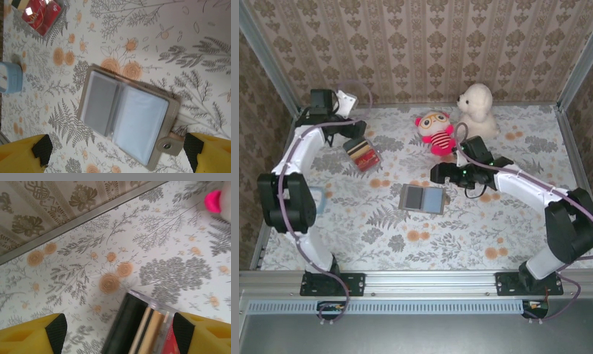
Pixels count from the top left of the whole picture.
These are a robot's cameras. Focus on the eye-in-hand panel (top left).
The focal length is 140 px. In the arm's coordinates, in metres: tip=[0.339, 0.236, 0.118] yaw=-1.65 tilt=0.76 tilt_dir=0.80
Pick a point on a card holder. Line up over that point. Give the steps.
Card holder: pixel (126, 115)
Spot straight below the gripper: (164, 115)
Offset right in the image ≈ -0.054 m
Offset up in the image ≈ -0.004 m
Image right, in the arm's axes = (cos(yaw), sin(yaw)) = (cos(-1.65), sin(-1.65)) = (-0.079, -0.997)
Image up, in the arm's axes = (-sin(yaw), cos(yaw)) = (0.997, -0.079)
Move = offset right × image right + offset up × image up = -0.054 × (-0.079, -0.997) + (-0.004) × (0.997, -0.079) = (0.000, 0.054) m
Target = tip + move = (0.339, 0.236) + (0.000, 0.054) = (0.339, 0.290) m
Length of the move = √(0.000² + 0.054²) = 0.054 m
Lined up before the move (within 0.02 m)? 0.054 ≥ 0.02, so no
